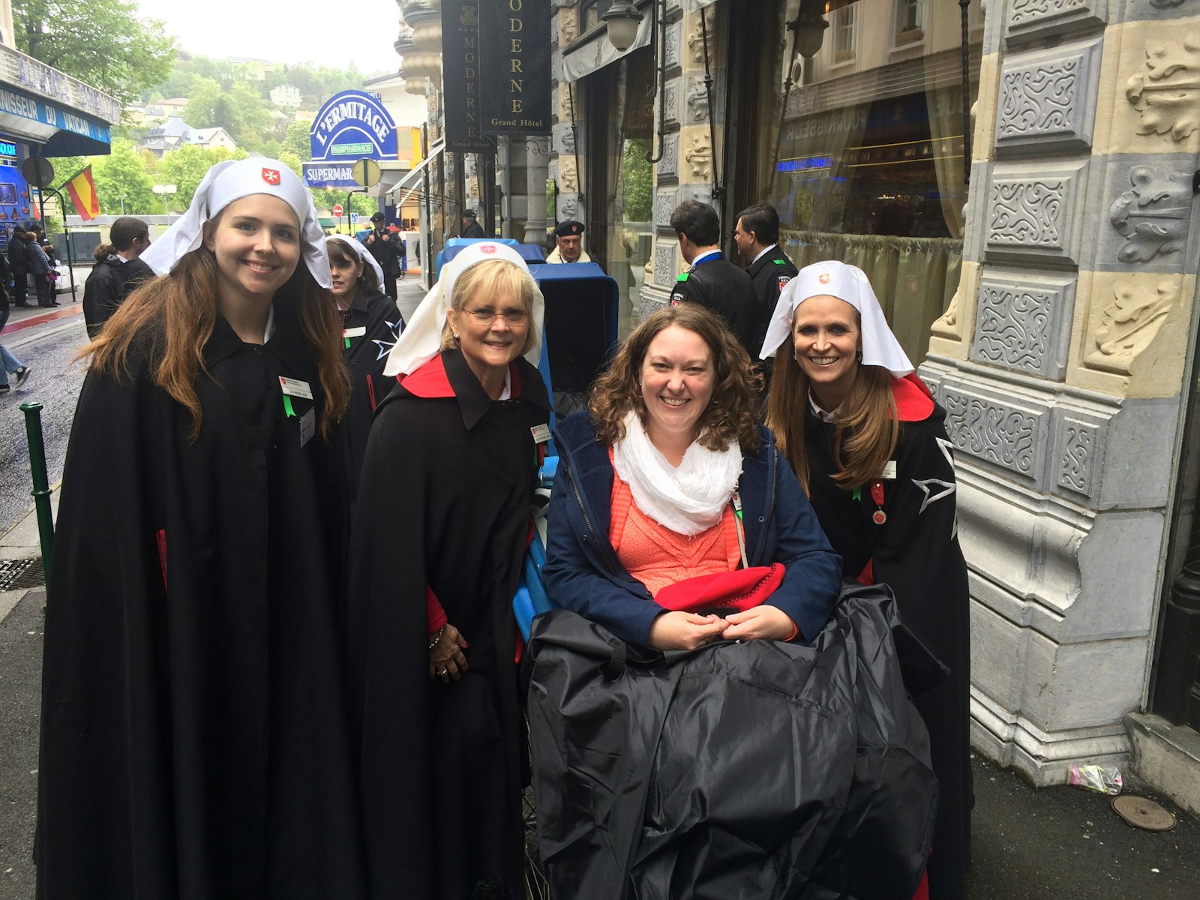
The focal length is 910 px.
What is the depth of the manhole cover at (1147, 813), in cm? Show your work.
Endpoints: (1111, 805), (1176, 821)
Physical span: about 25.4 cm
Apparent span = sqrt((1176 - 1111)^2 + (821 - 805)^2) = 67 px
Distance from the camera = focal length * physical span / apparent span = 910 * 25.4 / 67 = 345.0 cm
